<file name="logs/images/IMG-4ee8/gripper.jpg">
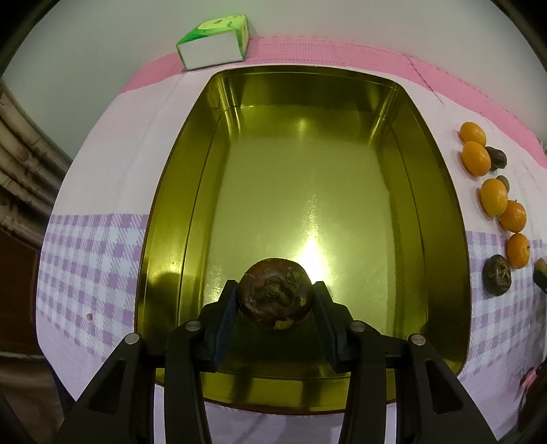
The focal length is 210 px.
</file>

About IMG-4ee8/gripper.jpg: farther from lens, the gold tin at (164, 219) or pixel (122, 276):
pixel (122, 276)
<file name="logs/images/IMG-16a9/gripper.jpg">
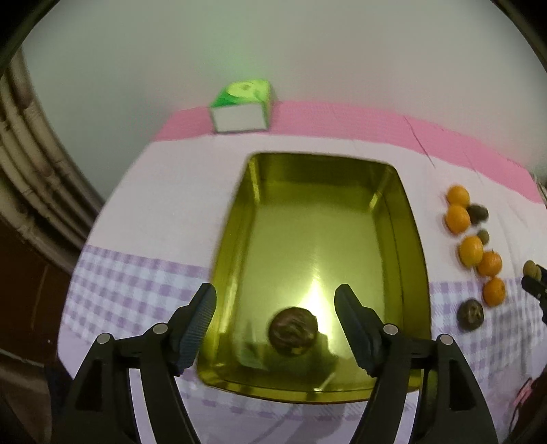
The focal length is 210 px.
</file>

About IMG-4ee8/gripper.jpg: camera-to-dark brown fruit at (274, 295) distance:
10.2 centimeters
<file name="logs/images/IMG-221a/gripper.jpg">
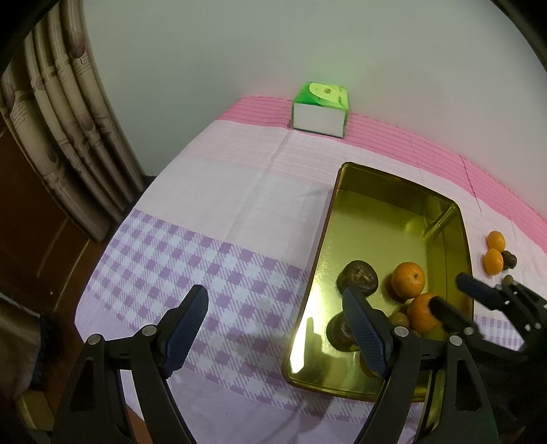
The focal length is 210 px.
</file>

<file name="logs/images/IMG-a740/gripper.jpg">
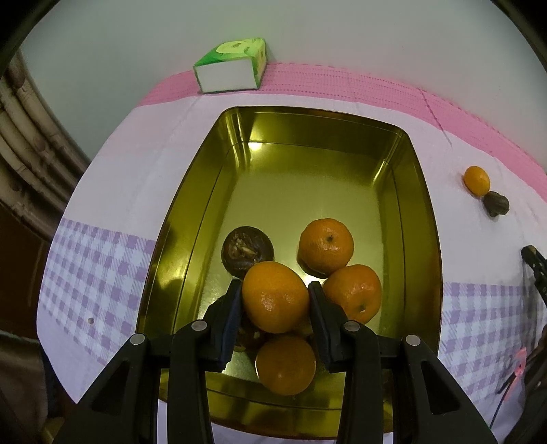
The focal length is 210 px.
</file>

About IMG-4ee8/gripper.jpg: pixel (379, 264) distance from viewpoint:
13.0 centimeters
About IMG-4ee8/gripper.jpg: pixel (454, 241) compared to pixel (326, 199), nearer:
pixel (454, 241)
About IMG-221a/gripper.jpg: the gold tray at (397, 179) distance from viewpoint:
21.9 centimeters
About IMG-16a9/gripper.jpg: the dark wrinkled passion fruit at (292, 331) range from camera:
15.0 centimeters
